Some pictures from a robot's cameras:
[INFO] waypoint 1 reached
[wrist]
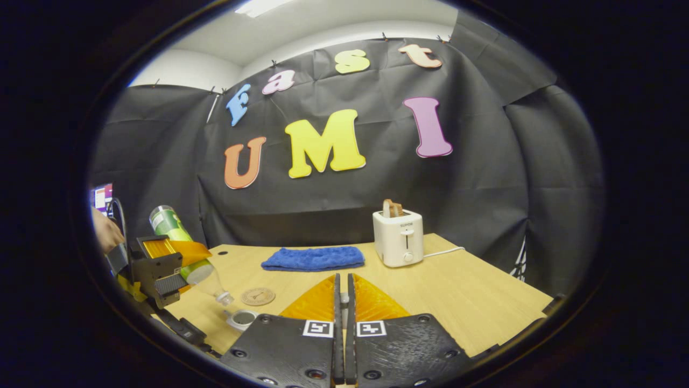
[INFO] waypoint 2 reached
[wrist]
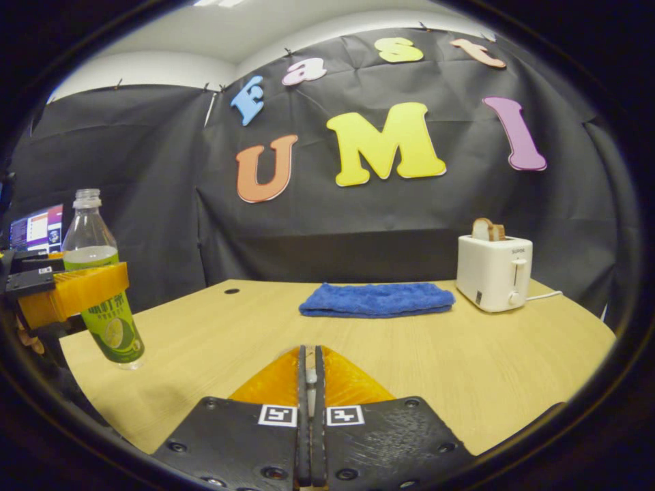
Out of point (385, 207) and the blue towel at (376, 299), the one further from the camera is point (385, 207).
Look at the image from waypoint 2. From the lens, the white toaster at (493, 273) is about 31.8 cm away.
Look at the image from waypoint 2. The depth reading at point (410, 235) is 58.5 cm.
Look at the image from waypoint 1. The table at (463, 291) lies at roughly 23.8 cm from the camera.
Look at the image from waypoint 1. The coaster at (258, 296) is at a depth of 31.2 cm.
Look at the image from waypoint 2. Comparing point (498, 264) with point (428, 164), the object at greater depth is point (428, 164).
